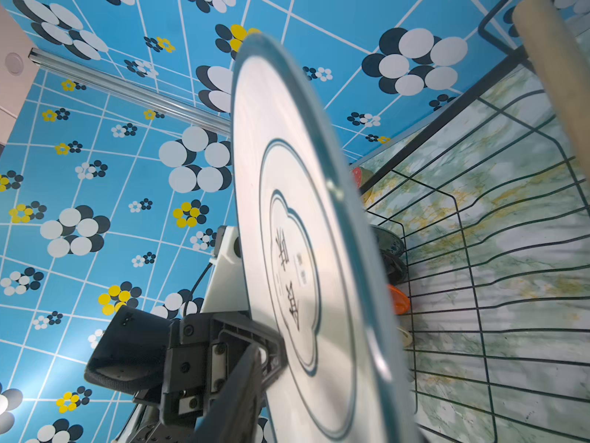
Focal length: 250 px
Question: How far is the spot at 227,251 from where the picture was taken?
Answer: Around 22.2 cm.

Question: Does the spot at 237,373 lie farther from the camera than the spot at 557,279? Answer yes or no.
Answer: no

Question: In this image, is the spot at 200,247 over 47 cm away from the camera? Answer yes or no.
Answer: yes

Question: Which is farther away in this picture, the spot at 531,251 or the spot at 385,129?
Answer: The more distant is the spot at 385,129.

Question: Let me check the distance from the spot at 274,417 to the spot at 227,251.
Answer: My estimate is 12.1 cm.

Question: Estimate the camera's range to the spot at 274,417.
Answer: 17.2 cm or so.

